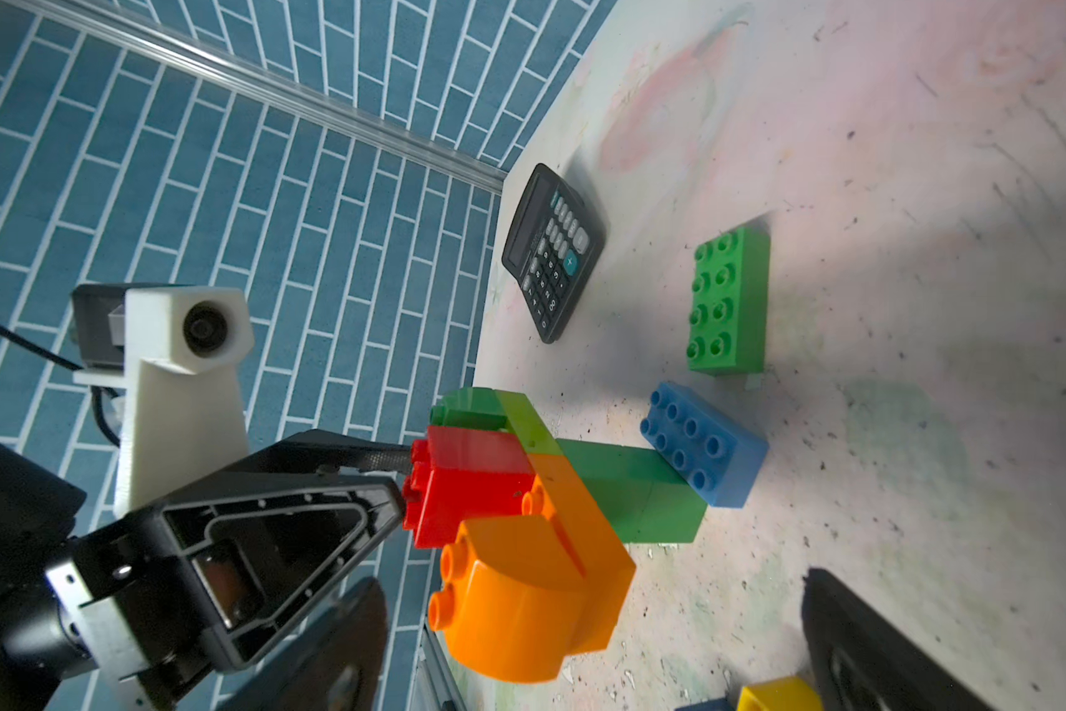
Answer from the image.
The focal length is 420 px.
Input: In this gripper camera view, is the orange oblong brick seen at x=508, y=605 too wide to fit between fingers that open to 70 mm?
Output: no
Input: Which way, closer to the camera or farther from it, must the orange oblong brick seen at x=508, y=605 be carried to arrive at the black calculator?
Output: farther
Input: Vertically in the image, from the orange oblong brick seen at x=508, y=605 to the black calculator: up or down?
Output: up
